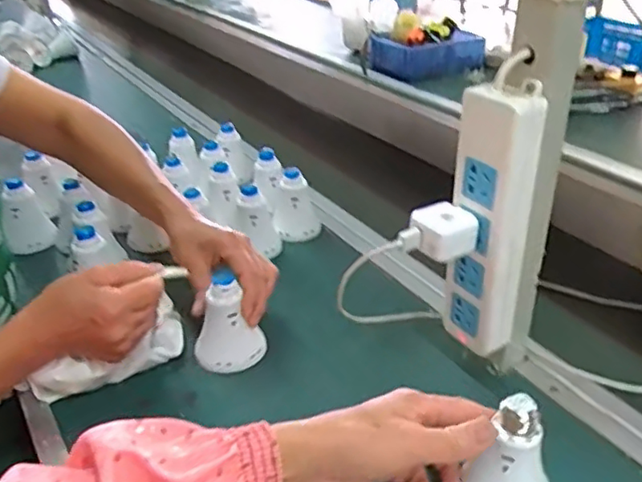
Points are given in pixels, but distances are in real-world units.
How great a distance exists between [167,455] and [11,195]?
0.50m

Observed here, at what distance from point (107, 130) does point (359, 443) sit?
1.837 feet

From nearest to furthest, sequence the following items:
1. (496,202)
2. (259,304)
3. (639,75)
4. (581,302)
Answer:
(496,202) < (259,304) < (581,302) < (639,75)

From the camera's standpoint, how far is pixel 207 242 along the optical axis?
0.61 meters

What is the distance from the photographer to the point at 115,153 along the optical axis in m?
0.85

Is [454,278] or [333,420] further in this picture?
[454,278]

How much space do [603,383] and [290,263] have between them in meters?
0.38

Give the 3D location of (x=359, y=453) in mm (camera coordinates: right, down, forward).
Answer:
(24, 134, 395)

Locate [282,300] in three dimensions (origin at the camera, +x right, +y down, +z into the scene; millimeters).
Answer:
(-46, 70, 740)

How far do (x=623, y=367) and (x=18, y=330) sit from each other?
24.65 inches

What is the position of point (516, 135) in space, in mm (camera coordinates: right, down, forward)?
(139, -75, 439)

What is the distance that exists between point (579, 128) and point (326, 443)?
0.98 meters

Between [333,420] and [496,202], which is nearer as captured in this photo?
[333,420]

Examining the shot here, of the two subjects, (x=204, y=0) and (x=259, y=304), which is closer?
(x=259, y=304)

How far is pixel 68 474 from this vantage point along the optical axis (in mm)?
354

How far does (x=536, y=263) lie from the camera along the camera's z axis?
527 mm

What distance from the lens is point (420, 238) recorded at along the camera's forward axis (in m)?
0.48

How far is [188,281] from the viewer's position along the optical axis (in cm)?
64.1

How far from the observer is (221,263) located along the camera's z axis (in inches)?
23.22

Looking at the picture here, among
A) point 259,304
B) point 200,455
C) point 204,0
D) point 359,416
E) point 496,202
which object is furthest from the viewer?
point 204,0

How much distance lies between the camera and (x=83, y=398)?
0.56 m

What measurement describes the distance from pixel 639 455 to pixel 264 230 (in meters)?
0.46

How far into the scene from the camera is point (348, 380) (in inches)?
23.92
